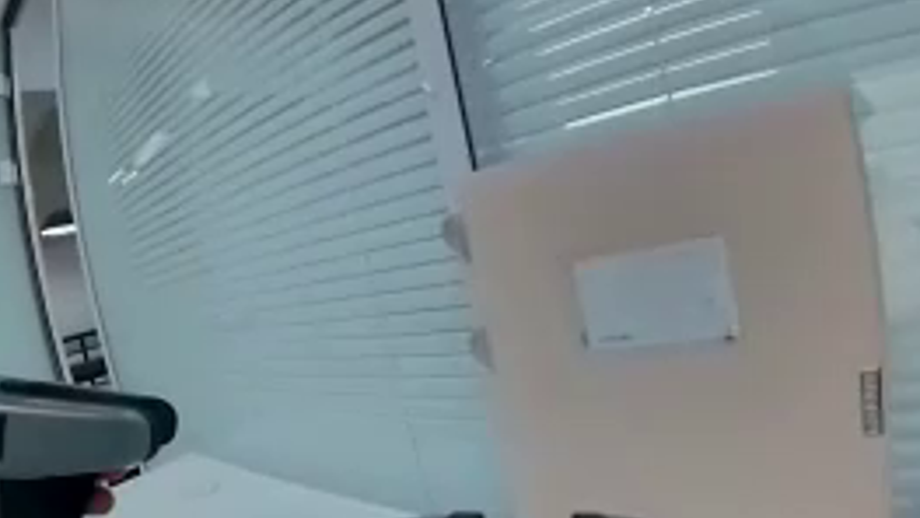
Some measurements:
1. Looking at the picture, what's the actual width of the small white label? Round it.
Approximately 5 cm.
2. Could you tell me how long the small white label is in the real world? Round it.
Approximately 9 cm.
